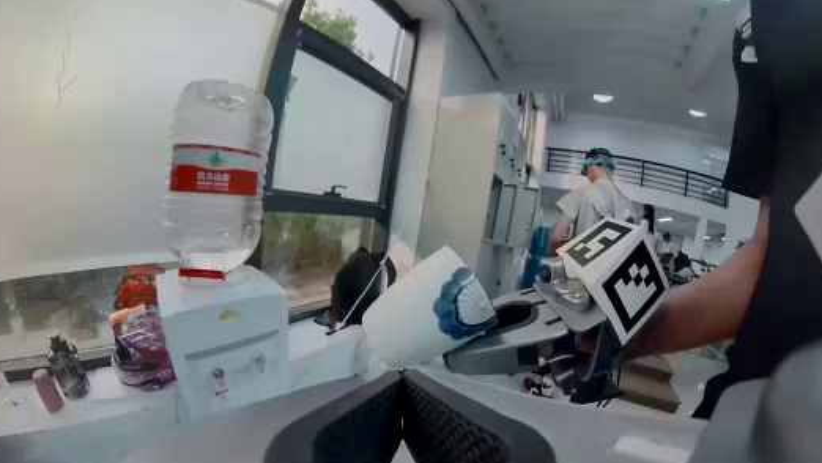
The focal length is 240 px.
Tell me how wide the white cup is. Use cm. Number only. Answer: 6.7
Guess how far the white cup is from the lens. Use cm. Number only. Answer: 16.6
